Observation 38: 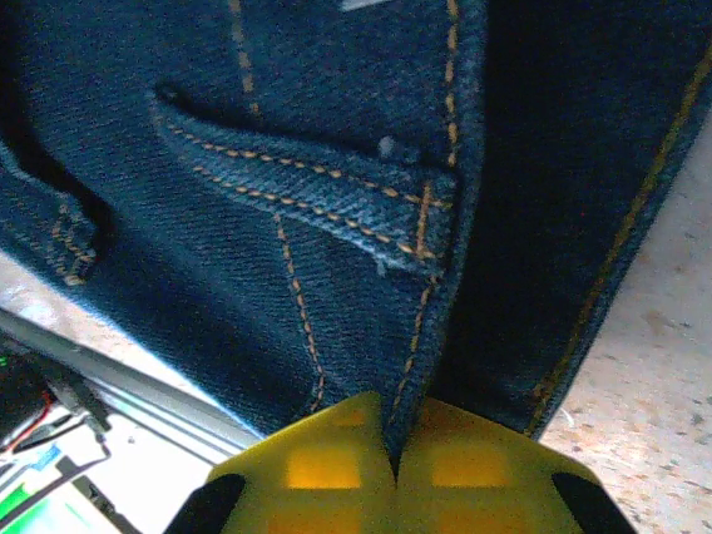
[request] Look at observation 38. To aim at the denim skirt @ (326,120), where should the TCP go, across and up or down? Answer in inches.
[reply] Left: 1 inch, then up: 2 inches
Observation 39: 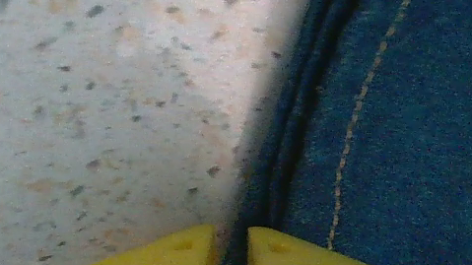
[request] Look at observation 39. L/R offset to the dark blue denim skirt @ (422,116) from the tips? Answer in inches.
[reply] Right: 2 inches
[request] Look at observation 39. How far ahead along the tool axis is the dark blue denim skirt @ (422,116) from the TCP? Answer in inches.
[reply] 1 inch
